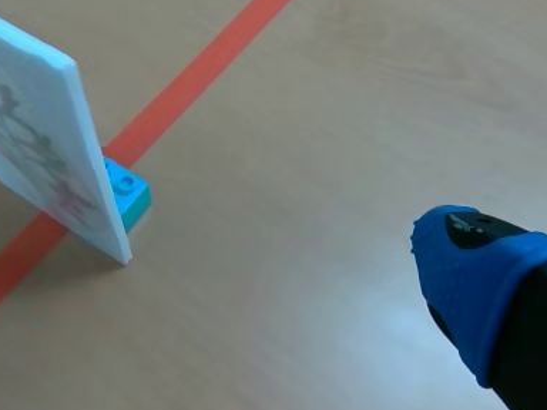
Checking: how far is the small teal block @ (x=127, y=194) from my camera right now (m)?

The small teal block @ (x=127, y=194) sits about 0.281 metres away.

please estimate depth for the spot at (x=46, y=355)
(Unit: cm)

Its depth is about 26.6 centimetres.

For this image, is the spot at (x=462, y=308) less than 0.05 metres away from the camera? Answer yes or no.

no

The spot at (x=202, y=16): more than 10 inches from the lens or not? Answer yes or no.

yes

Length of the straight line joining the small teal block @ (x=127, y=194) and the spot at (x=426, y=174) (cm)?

~16.4 centimetres

